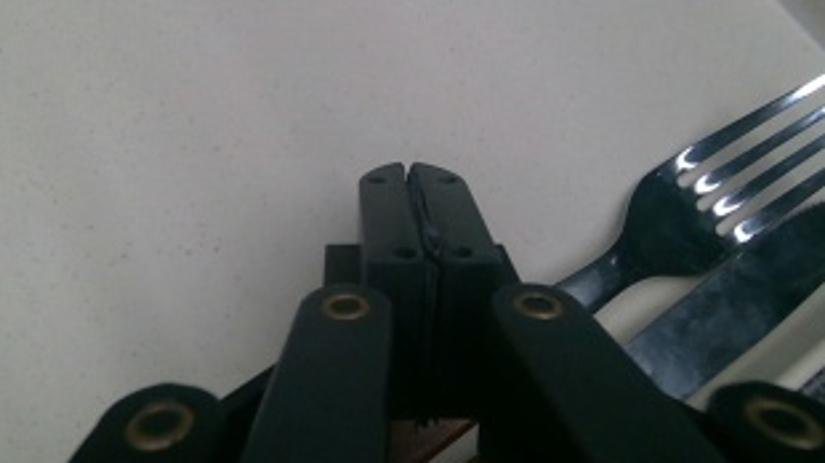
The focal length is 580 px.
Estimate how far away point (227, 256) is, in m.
0.11
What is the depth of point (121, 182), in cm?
11.1
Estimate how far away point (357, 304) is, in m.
0.07
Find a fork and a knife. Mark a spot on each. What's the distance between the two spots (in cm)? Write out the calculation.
Fork: at (671, 243), depth ≈ 12.3 cm
Knife: at (751, 291), depth ≈ 11.8 cm
Difference across the image ≈ 1.7 cm
Depth difference = 12.3 - 11.8 = 0.5 cm
Total distance = √(difference across the image² + depth difference²) = √(1.7² + 0.5²) = 1.8 cm
